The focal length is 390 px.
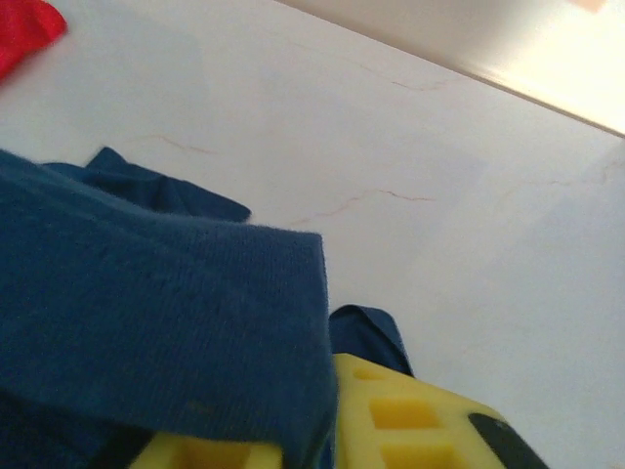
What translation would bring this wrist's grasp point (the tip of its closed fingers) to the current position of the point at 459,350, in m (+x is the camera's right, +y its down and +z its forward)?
(0.123, 0.063, 0.224)

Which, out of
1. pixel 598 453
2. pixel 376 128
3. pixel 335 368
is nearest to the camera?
pixel 335 368

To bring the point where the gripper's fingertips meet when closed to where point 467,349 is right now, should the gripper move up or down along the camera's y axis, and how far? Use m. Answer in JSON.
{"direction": "down", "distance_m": 0.062}

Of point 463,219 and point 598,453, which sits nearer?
point 598,453

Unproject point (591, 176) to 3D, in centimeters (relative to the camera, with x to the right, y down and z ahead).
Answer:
(31.6, -6.6, 42.7)

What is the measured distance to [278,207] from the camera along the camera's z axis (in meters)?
0.371

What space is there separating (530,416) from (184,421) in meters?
0.325

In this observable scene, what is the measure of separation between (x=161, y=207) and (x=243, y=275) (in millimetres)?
284

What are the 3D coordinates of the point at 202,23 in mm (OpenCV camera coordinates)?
(-142, -277, 501)

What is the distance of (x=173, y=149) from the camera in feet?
1.295

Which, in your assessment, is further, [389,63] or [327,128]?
[389,63]

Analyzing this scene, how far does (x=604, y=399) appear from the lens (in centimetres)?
30.8

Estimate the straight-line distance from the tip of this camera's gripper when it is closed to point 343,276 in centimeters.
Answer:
25.0

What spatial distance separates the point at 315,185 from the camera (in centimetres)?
38.8

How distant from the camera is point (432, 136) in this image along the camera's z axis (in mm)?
437

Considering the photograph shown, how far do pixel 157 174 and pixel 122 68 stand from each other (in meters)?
0.180

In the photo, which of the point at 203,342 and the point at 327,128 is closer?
the point at 203,342

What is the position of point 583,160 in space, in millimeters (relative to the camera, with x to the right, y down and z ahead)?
(315, -85, 438)

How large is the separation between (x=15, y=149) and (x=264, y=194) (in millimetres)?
252

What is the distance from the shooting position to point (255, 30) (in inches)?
19.82

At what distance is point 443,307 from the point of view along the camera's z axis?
336mm

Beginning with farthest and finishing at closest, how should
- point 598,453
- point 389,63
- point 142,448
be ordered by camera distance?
point 389,63, point 598,453, point 142,448

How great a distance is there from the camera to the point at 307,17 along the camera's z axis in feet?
1.732

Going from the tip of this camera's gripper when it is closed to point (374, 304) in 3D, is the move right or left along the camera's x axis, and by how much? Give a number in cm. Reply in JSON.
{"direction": "right", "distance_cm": 5.4}

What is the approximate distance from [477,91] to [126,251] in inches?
19.98

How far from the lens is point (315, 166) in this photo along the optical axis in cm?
40.0

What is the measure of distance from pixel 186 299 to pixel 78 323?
0.061 ft
